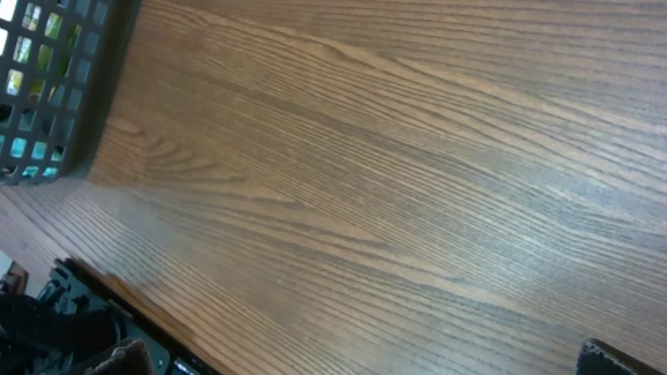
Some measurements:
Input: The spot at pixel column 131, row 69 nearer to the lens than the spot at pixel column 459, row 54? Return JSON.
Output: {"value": false}
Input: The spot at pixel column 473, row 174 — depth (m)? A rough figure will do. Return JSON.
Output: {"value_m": 0.36}
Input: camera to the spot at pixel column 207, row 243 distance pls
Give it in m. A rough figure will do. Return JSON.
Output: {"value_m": 0.50}
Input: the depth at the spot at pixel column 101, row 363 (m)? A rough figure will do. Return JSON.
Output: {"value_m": 0.08}
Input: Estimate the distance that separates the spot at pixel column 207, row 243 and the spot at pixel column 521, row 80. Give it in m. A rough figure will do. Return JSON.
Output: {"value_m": 0.36}
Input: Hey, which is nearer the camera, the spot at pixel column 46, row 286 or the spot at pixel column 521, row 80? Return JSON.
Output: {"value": "spot at pixel column 521, row 80"}
